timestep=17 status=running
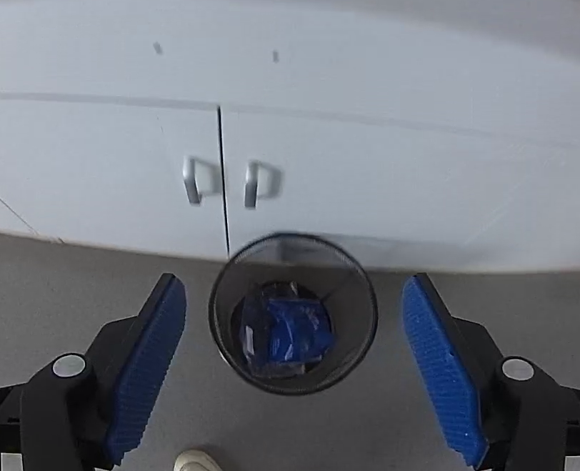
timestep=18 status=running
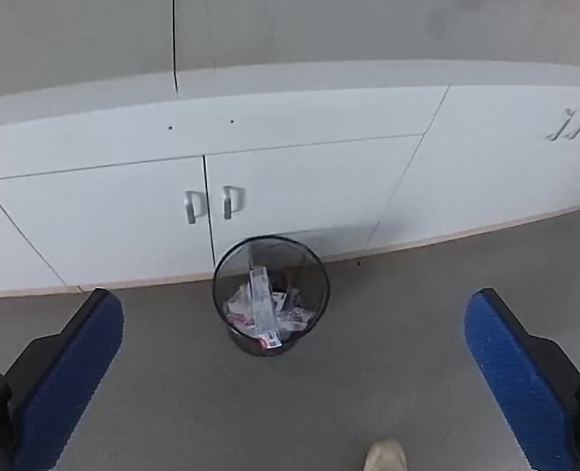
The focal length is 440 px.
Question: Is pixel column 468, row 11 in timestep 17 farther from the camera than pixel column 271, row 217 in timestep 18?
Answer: no

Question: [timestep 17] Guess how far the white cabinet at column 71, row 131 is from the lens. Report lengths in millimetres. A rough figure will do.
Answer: 422 millimeters

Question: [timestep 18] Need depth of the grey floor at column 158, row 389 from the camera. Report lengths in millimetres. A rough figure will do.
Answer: 1035 millimeters

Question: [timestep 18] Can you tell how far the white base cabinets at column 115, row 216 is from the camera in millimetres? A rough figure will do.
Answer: 795 millimeters

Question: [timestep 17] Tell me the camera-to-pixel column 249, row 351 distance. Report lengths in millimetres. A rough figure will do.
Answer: 837 millimeters

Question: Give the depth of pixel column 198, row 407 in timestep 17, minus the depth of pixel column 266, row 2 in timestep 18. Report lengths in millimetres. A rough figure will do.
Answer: 228 millimeters

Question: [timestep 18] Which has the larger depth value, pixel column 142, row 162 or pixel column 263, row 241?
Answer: pixel column 263, row 241

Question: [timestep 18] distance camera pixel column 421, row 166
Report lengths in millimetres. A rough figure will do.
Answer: 854 millimeters

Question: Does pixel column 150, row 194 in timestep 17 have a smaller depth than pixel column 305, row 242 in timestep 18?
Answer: yes

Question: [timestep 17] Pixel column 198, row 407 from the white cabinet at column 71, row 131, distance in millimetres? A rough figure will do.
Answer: 596 millimeters

